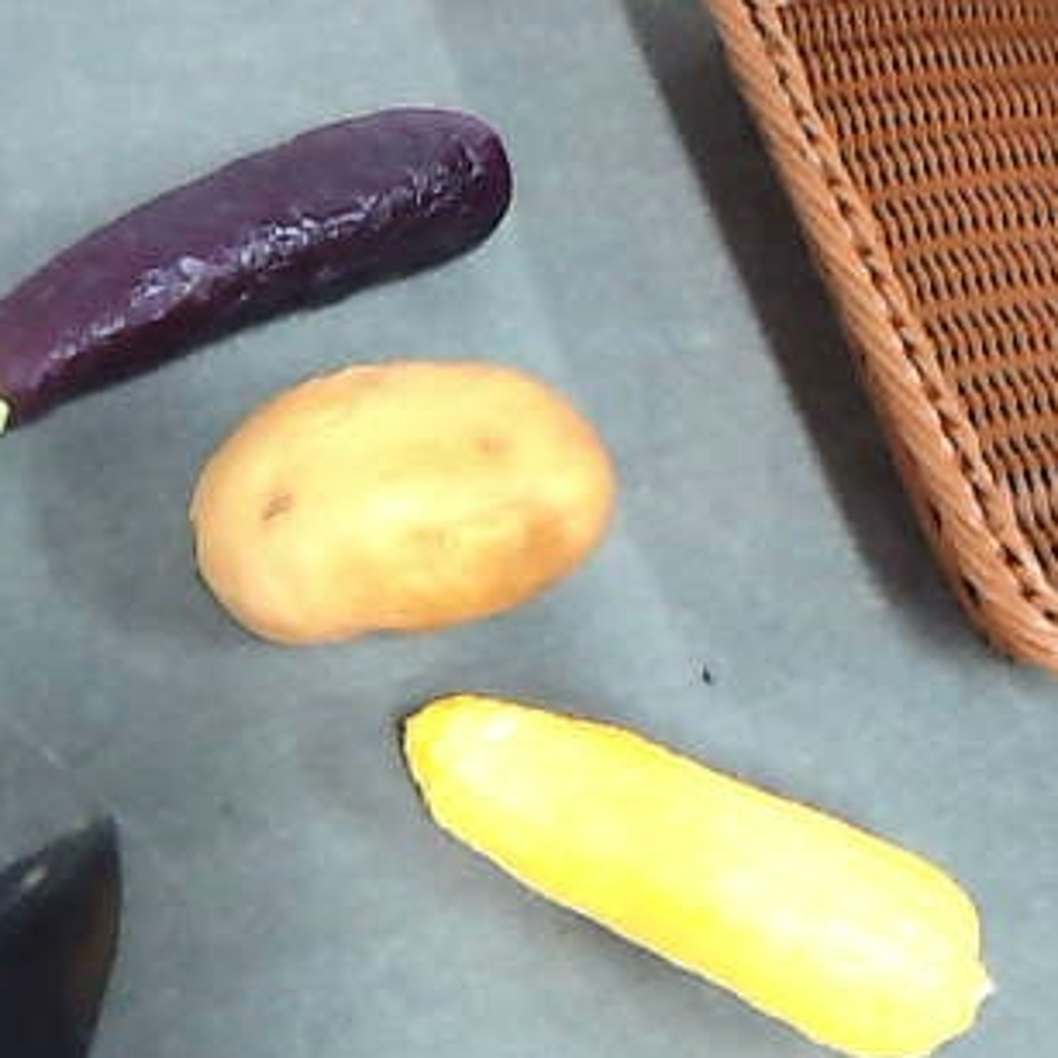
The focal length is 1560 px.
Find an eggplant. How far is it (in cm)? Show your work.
Position in the image: (208, 253)
Opposite edges: (154, 201), (209, 342)
Size in pixels = √((209 - 154)² + (342 - 201)²) = 151 px
True size ≈ 3.7 cm
Distance from the camera = focal length × true size / size in pixels = 1560 × 3.7 / 151 = 38.2 cm
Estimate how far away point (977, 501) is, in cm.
36.0
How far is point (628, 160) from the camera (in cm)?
47.5
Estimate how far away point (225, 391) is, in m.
0.401
